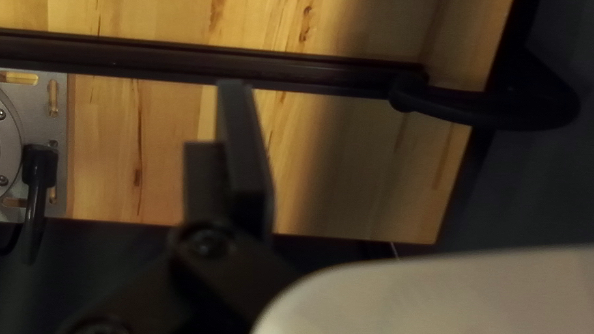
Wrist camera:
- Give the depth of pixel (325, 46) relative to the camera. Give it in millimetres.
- 464 millimetres
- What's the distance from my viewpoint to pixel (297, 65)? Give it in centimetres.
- 46.1 centimetres
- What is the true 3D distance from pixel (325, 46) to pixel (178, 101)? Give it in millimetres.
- 106 millimetres
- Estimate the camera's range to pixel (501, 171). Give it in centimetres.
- 57.2 centimetres
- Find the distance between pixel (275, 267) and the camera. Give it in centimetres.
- 10.0 centimetres
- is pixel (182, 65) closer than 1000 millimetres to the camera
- yes
